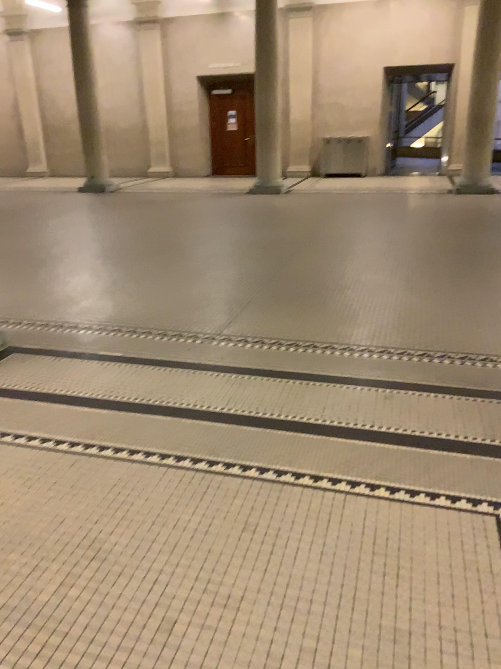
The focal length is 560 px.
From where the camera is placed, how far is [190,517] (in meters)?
2.20

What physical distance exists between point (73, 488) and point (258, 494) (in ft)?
2.63

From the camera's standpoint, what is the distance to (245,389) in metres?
3.25

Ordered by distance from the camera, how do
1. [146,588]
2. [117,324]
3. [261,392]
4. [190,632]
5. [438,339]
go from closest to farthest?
[190,632]
[146,588]
[261,392]
[438,339]
[117,324]

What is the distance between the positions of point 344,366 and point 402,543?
161cm

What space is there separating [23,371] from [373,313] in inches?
103

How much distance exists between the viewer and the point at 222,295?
4891mm

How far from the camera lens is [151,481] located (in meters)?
2.41

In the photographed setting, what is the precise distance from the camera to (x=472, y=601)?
1.79 meters

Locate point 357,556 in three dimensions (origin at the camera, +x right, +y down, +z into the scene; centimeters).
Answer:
(39, 82, 198)

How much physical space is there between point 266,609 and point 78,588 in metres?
0.64

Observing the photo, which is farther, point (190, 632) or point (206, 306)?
point (206, 306)

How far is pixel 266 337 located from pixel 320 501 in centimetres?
193

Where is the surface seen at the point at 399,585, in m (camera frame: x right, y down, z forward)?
(0.50, 0.86, 1.86)

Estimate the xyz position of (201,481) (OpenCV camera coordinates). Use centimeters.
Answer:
(-21, 66, 240)

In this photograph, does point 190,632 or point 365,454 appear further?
point 365,454

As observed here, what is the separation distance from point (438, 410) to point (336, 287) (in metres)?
2.21

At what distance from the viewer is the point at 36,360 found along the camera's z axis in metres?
3.74

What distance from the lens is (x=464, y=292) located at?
4691mm

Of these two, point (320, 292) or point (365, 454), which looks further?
point (320, 292)

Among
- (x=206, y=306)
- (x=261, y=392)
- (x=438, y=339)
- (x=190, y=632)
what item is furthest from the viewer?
(x=206, y=306)

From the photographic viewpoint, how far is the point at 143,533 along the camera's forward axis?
6.97 feet

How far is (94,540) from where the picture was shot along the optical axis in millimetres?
2088
